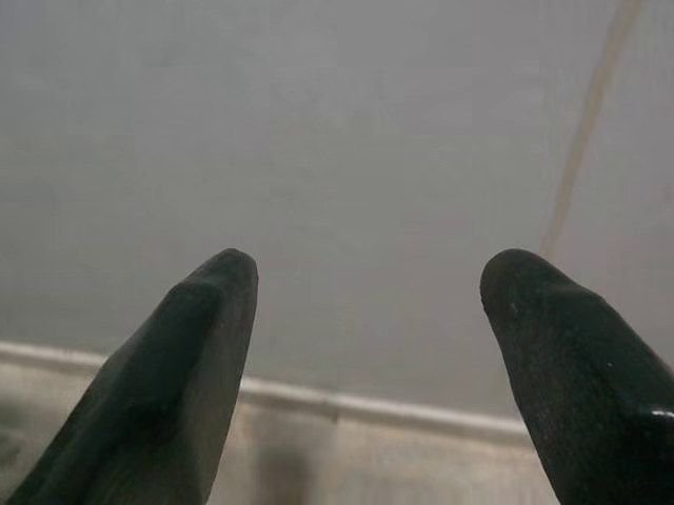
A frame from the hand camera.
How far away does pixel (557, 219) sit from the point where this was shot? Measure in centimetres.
28.1
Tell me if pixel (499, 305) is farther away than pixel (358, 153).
no
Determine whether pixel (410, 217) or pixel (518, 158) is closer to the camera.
pixel (518, 158)
